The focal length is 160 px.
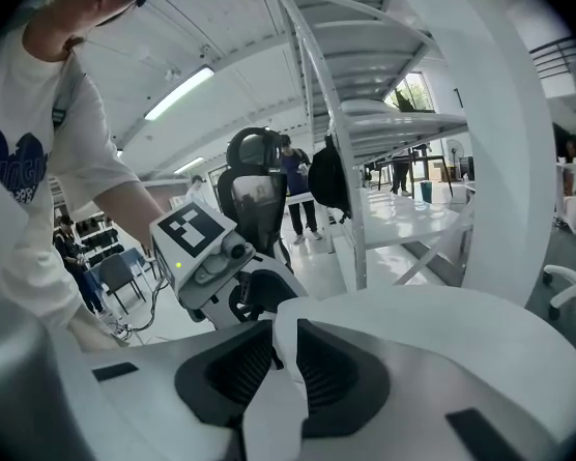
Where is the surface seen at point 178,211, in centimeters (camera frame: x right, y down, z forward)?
(-11.8, -2.2, 14.9)

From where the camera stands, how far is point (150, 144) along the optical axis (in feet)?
8.755

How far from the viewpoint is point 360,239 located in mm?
480

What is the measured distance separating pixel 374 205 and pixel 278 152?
743 millimetres

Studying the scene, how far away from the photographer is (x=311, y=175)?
505 millimetres

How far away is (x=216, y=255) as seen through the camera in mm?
159

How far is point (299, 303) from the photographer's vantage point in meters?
0.167

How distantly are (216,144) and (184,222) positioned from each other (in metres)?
4.606

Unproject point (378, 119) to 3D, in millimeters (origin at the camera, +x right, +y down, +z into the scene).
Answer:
(269, -334, 383)

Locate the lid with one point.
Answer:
(281, 336)

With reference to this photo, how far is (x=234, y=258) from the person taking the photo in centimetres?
16.7

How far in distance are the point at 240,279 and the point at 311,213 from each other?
234.5 cm

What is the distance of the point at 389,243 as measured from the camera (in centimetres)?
49.1

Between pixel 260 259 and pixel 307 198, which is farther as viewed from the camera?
pixel 307 198

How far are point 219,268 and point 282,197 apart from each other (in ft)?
2.435

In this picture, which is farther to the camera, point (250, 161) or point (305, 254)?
point (305, 254)

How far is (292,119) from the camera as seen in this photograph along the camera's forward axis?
149.06 inches
